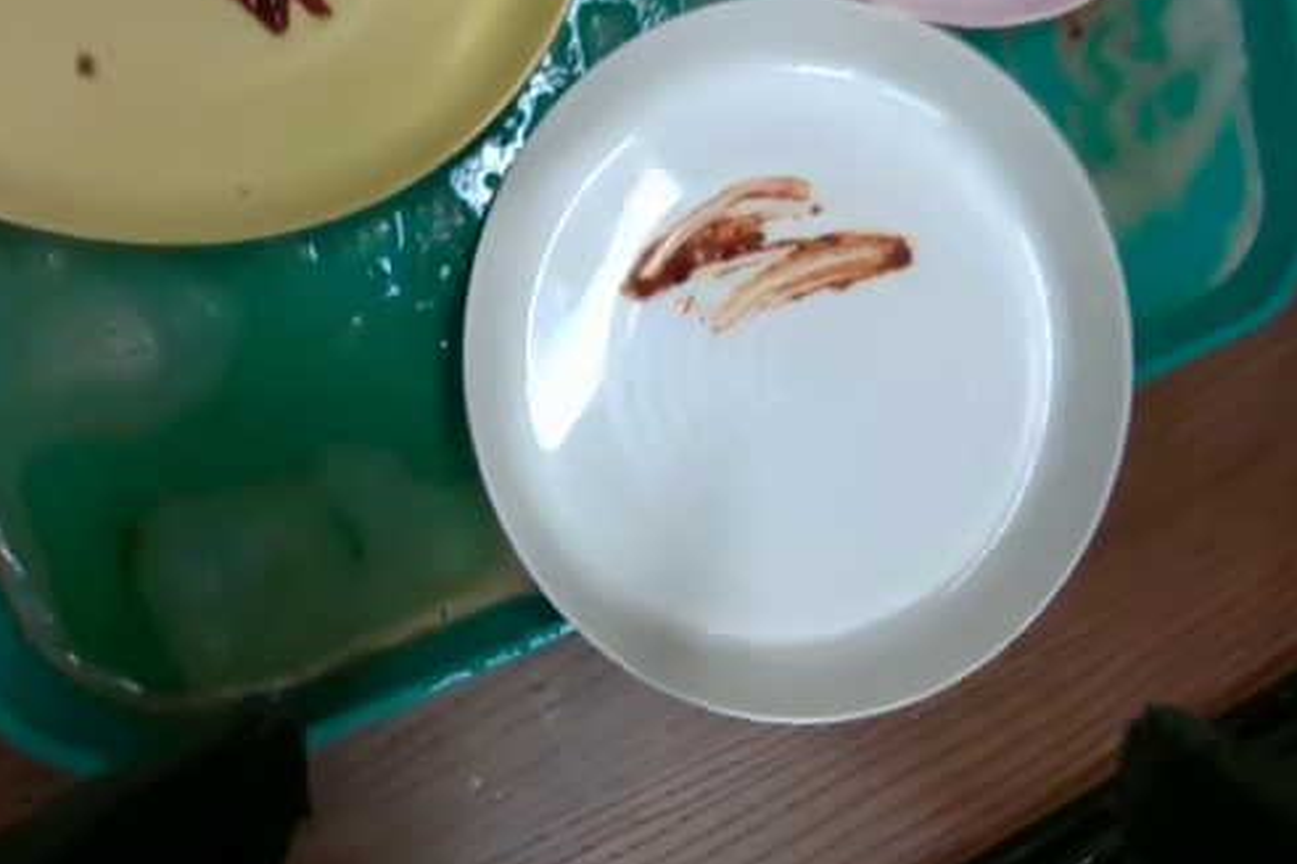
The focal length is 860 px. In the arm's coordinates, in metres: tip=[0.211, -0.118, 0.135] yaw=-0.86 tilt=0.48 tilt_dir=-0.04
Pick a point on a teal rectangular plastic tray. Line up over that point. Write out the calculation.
Teal rectangular plastic tray: at (207, 553)
Spot straight below the gripper: (539, 517)
Offset right in the image: about -0.077 m
Offset up in the image: about -0.008 m
Image right, in the arm's axes = (cos(yaw), sin(yaw)) = (cos(-0.86), sin(-0.86)) = (0.652, -0.758)
Image up, in the arm's axes = (-sin(yaw), cos(yaw)) = (0.758, 0.652)
Move = offset right * image right + offset up * image up = -0.077 * (0.652, -0.758) + (-0.008) * (0.758, 0.652) = (-0.056, 0.053) m
Target = tip + move = (0.211, -0.118) + (-0.056, 0.053) = (0.155, -0.065) m
Distance to move = sqrt((-0.056)^2 + 0.053^2) = 0.077 m
Lined up already (within 0.02 m)? 0.077 >= 0.02, so no
